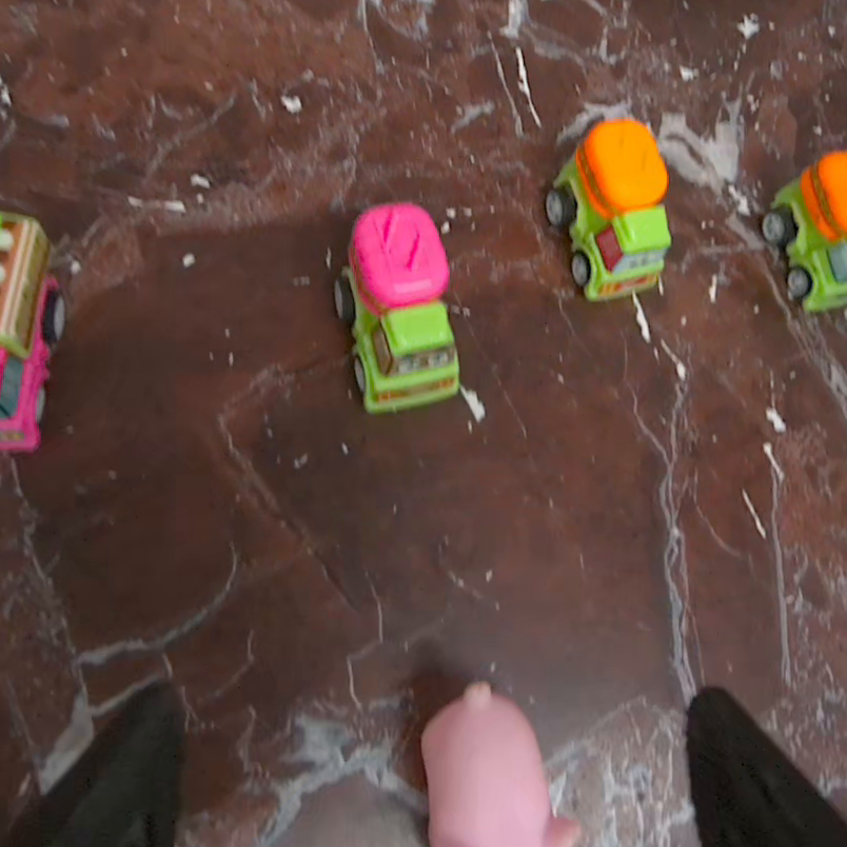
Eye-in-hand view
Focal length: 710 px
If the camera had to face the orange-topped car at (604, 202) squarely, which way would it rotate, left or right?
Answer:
right
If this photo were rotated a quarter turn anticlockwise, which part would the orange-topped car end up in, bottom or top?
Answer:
top
